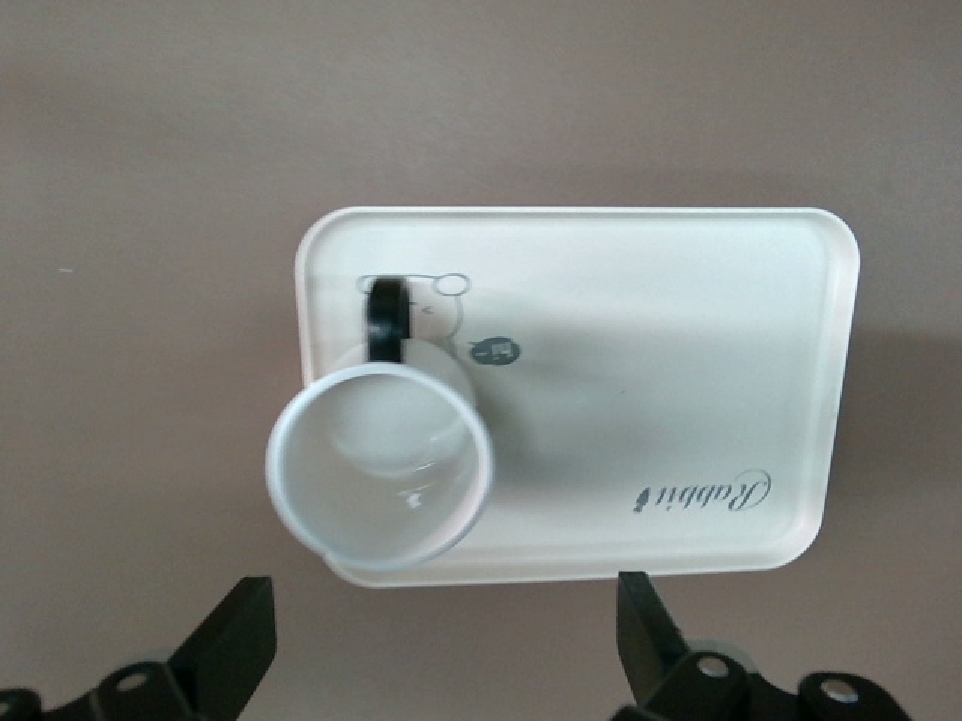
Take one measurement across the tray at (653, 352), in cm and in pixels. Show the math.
Actual span ≈ 22.1 cm
Opposite edges: (577, 209), (577, 577)
Span in pixels = 577 - 209 = 368 px
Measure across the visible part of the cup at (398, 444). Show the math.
Actual span ≈ 9.0 cm
Opposite edges: (312, 383), (483, 505)
Span in pixels = √((483 - 312)² + (505 - 383)²) = 210 px
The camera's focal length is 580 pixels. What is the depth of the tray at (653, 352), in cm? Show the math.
Depth = focal length · actual span / span in pixels = 580 · 22.1 / 368 = 34.8 cm
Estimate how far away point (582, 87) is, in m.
0.298
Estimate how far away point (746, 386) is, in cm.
34.1
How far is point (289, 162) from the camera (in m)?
0.297
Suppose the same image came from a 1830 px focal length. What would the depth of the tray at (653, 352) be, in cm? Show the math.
Depth = focal length · actual span / span in pixels = 1830 · 22.1 / 368 = 109.9 cm
